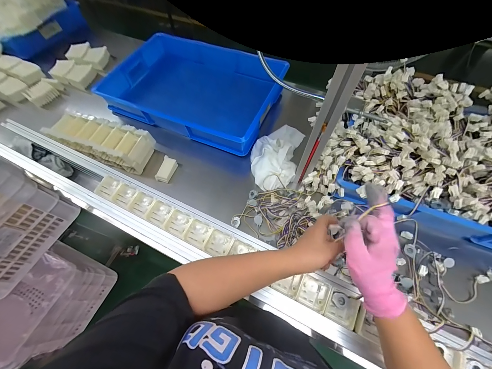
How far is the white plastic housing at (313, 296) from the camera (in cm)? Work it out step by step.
Opposite edges: (304, 274), (322, 313)
Real size ≈ 8.1 cm
Size in pixels = √((322 - 304)² + (313 - 274)²) = 43 px
Focal length ≈ 210 px
Distance = focal length × real size / size in pixels = 210 × 8.1 / 43 = 39.6 cm
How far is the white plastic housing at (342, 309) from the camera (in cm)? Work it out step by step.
Opposite edges: (327, 302), (357, 315)
Real size ≈ 5.9 cm
Size in pixels = √((357 - 327)² + (315 - 302)²) = 33 px
Distance = focal length × real size / size in pixels = 210 × 5.9 / 33 = 37.5 cm
